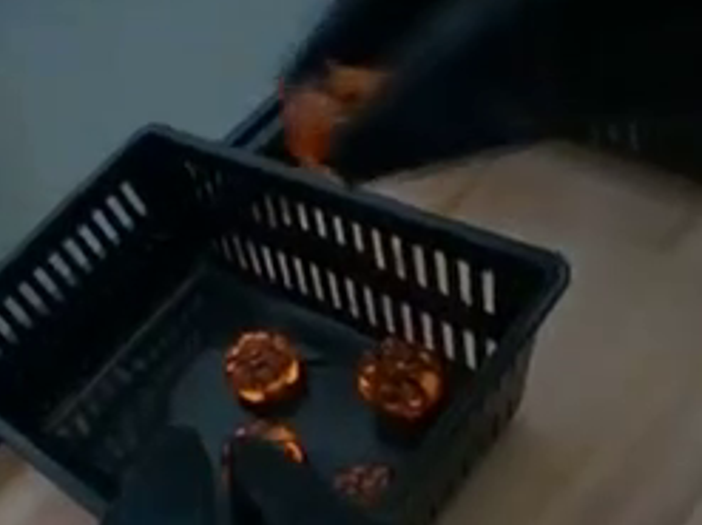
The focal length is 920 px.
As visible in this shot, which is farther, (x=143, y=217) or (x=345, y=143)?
(x=143, y=217)

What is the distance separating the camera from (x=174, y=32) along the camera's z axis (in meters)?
2.073

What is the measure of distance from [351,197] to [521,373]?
0.064 meters

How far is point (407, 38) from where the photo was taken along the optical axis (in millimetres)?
177

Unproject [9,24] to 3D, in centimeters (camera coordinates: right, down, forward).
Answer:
(-89.7, -63.3, 234.6)

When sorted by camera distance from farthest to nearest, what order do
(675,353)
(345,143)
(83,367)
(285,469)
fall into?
(83,367) → (675,353) → (345,143) → (285,469)

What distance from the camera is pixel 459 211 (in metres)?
0.317

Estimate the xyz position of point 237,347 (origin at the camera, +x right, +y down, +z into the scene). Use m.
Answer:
(-0.035, 0.026, 0.281)

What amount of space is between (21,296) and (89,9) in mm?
2169

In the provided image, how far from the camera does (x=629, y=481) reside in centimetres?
24.0

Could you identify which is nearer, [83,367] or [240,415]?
[240,415]

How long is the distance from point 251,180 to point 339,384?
6.7cm

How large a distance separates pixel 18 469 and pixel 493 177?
0.185 m

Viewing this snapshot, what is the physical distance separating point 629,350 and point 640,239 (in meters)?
0.040

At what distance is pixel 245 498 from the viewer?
0.087 meters

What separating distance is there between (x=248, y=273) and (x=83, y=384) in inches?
2.65

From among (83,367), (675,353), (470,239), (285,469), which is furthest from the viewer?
(83,367)

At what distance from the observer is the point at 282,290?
303mm

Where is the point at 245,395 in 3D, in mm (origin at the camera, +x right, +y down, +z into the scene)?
(-32, 40, 274)

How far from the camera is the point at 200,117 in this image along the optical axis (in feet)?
5.953

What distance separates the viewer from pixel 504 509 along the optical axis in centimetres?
24.2

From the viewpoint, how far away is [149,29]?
211.9 cm

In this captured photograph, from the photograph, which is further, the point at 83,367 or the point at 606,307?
the point at 83,367
